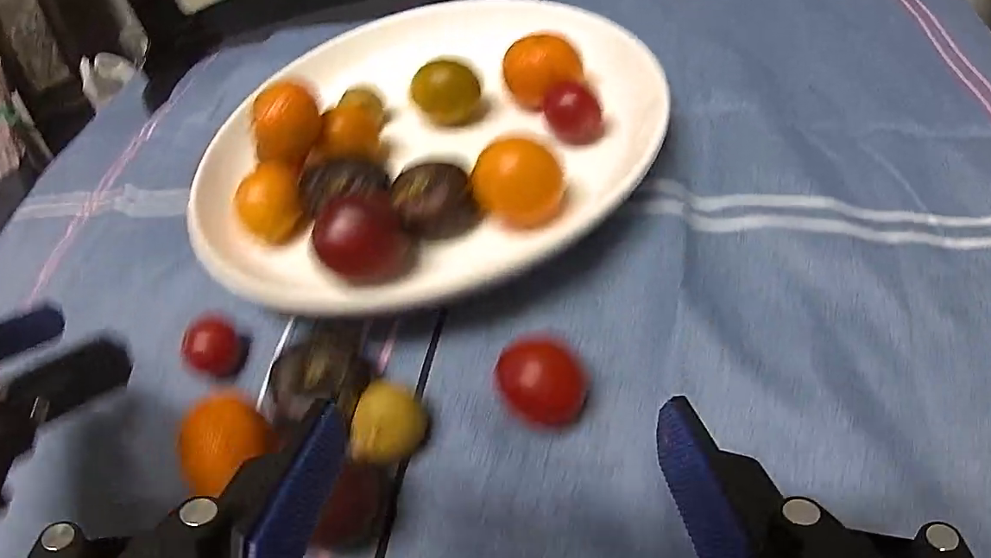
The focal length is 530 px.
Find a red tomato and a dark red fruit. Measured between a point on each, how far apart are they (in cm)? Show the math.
Red tomato: at (540, 379), depth ≈ 16.4 cm
Dark red fruit: at (574, 117), depth ≈ 24.6 cm
Gap across the image ≈ 10.9 cm
Depth gap = 24.6 - 16.4 = 8.2 cm
Total distance = √(gap across the image² + depth gap²) = √(10.9² + 8.2²) = 13.6 cm
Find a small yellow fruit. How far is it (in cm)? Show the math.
Location: (392, 421)
Opposite edges: (353, 415), (424, 437)
Apparent span = √((424 - 353)² + (437 - 415)²) = 74 px
Real span ≈ 2.5 cm
Depth = focal length × real span / apparent span = 530 × 2.5 / 74 = 17.9 cm
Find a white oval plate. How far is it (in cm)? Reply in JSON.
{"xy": [381, 55], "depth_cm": 34.2}
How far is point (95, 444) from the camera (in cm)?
20.2
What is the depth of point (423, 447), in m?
0.18
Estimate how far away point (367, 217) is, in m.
0.20
